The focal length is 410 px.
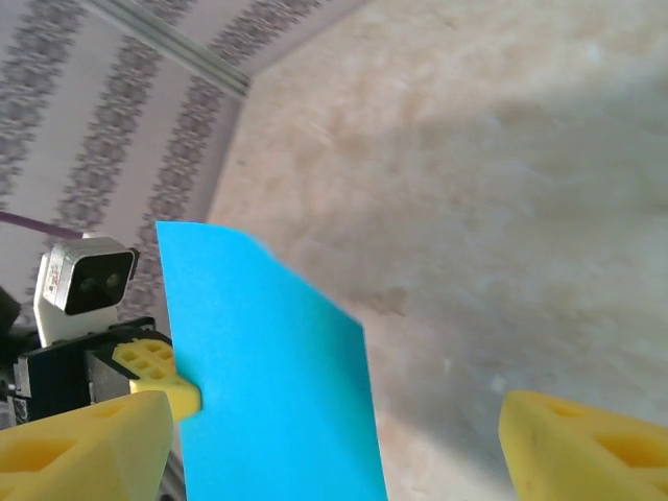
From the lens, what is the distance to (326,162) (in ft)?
1.827

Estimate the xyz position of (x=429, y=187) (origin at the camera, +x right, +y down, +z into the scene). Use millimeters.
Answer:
(94, -66, 404)

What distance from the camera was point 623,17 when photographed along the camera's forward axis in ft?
1.024

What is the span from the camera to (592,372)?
253 millimetres

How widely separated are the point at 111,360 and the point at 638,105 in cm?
38.2

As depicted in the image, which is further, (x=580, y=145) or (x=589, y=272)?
(x=580, y=145)

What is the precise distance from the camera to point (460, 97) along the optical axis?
41.0 centimetres

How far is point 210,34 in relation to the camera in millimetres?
779

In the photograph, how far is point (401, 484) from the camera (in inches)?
12.75

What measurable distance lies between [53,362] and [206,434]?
9.8 cm

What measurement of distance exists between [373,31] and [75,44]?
51.2 centimetres

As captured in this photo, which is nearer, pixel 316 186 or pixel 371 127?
pixel 371 127

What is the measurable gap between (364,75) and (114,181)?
0.487 metres

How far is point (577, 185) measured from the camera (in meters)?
0.297

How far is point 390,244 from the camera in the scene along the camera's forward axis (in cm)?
41.8

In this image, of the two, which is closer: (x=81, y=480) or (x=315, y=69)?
(x=81, y=480)

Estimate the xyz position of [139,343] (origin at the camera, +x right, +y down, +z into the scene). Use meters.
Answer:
(-0.124, 0.057, 0.259)

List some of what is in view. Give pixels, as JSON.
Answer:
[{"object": "sheet", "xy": [271, 387]}]
